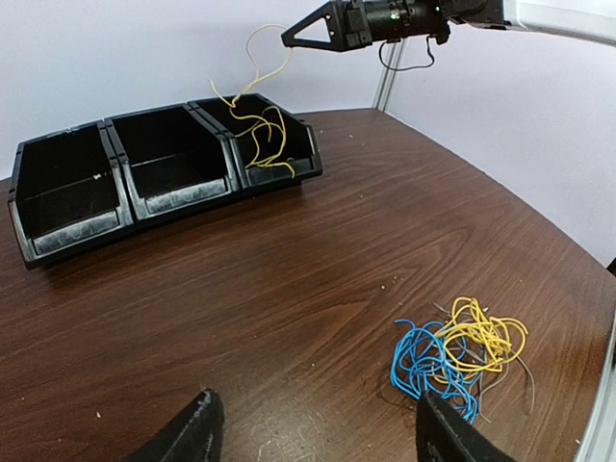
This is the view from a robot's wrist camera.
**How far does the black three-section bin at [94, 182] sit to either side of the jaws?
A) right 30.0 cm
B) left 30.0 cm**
B)

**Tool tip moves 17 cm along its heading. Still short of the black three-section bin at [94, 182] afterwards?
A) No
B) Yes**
B)

